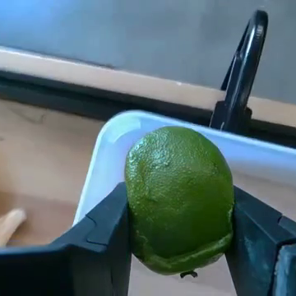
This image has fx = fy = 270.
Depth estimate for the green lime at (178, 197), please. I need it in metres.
0.081 m from the camera.

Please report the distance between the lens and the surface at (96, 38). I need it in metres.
1.154 m from the camera.

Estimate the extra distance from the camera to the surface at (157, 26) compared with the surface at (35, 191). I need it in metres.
0.948 m behind.

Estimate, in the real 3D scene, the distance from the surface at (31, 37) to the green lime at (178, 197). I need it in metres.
Somewhere around 1.310 m.

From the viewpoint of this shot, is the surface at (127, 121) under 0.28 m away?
yes

